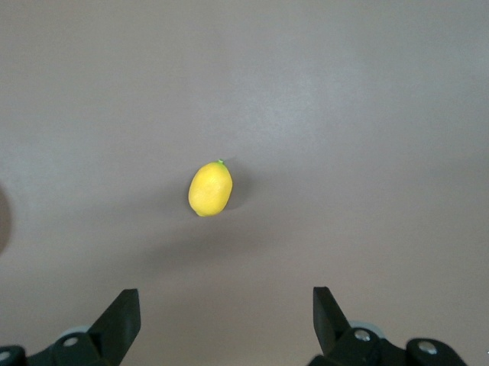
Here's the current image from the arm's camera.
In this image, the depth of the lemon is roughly 43.7 centimeters.
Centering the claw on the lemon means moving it 3.8 centimeters to the left and 2.4 centimeters up.
